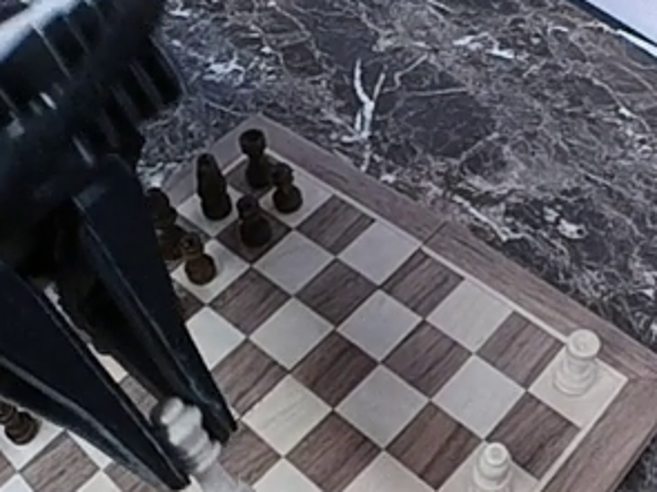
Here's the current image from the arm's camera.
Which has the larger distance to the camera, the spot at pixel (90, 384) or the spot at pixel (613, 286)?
the spot at pixel (613, 286)
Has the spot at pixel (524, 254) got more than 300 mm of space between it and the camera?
yes
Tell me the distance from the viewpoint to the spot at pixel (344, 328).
355 mm
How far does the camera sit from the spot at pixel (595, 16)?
554 mm
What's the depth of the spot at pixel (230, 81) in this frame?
519 mm
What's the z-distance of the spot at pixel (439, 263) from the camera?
372 mm
